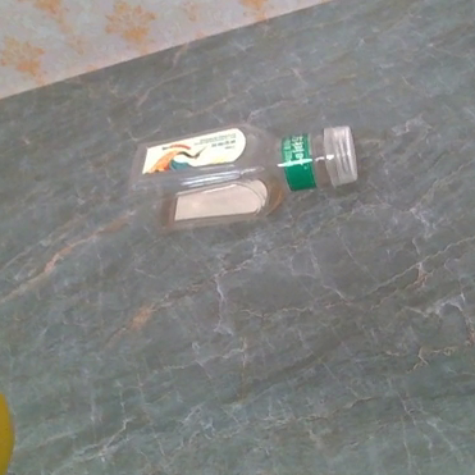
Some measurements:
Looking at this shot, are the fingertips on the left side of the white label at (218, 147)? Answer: no
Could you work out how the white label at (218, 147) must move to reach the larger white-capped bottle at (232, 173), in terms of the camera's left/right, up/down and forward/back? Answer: right by 0.4 in; down by 0.7 in; back by 0.3 in
